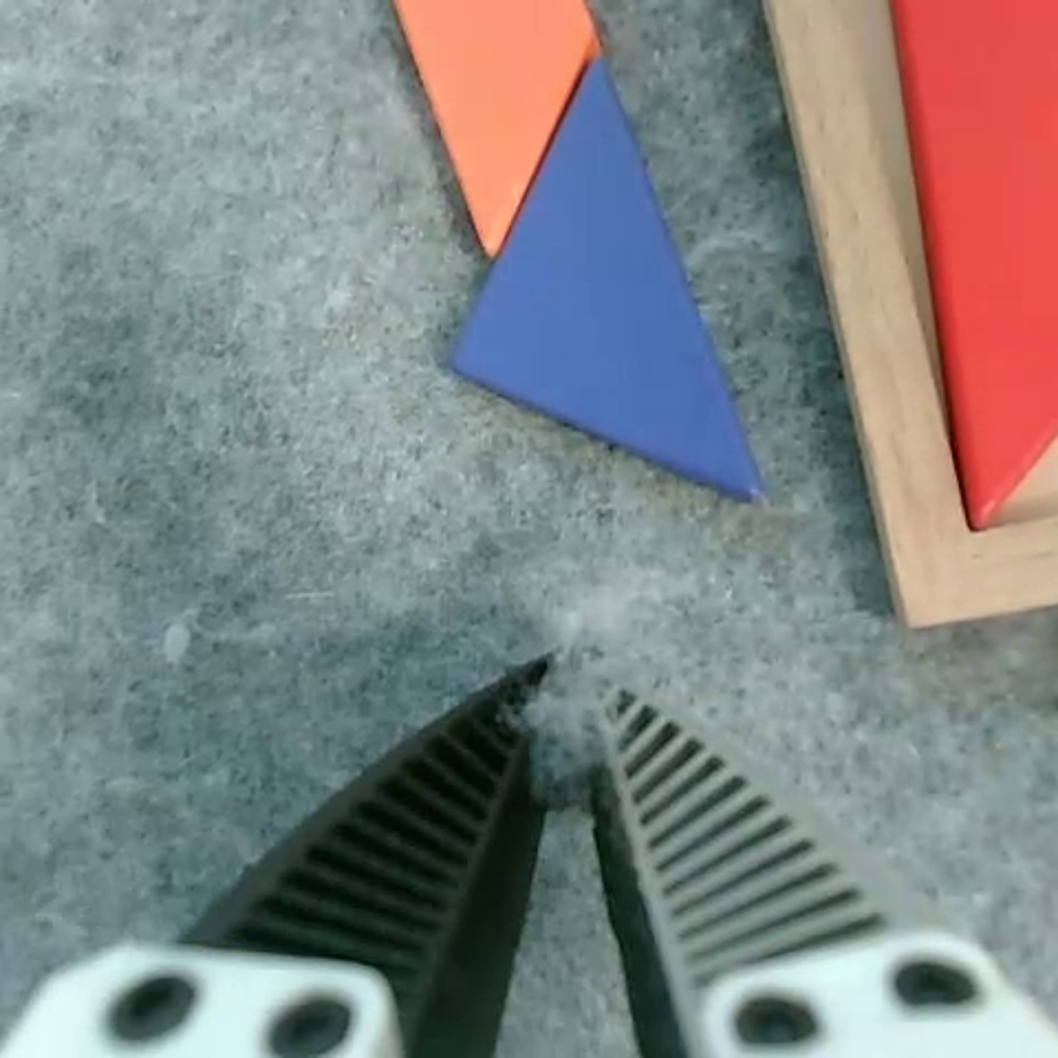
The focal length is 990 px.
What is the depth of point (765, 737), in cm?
13.4
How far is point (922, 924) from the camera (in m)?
0.08
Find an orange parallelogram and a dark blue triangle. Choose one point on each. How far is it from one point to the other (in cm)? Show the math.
Orange parallelogram: at (494, 91), depth: about 13.9 cm
Dark blue triangle: at (611, 307), depth: about 13.3 cm
Difference in the image plane: about 3.5 cm
Depth difference = 13.9 - 13.3 = 0.6 cm
Total distance = sqrt(difference in the image plane^2 + depth difference^2) = sqrt(3.5^2 + 0.6^2) = 3.6 cm
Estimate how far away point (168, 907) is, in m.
0.15
